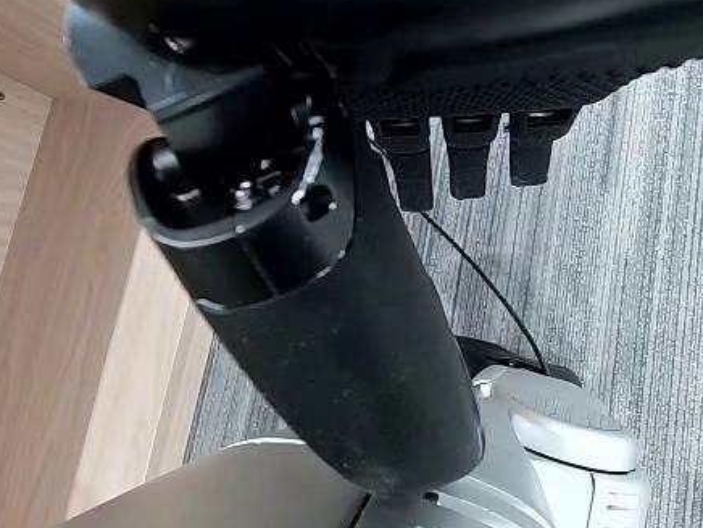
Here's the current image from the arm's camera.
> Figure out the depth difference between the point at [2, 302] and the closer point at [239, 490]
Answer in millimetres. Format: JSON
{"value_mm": 604}
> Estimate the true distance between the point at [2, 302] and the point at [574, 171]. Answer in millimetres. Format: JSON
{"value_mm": 796}
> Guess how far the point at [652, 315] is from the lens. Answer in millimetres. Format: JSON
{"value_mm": 514}
